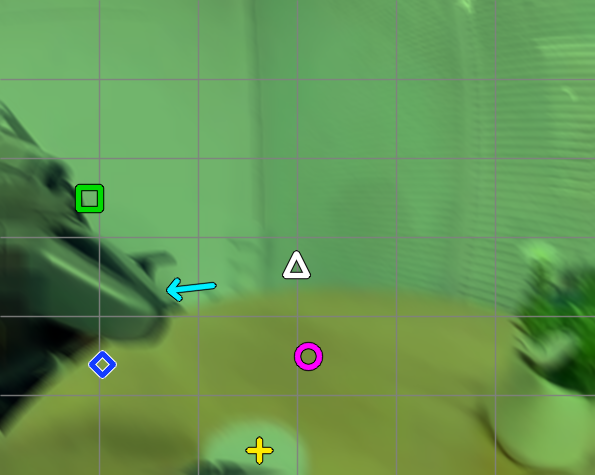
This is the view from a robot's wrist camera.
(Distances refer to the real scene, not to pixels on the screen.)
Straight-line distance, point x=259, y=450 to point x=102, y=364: 31.7 cm.
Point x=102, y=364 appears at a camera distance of 31.5 cm.
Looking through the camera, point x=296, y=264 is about 150.6 cm away.
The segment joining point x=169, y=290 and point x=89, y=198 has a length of 72.6 cm.
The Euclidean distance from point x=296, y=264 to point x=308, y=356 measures 110.8 cm.
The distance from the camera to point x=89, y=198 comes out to 138.1 cm.
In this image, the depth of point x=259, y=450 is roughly 12.6 cm.
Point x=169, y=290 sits 168.5 cm from the camera.
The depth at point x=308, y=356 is 39.9 cm.
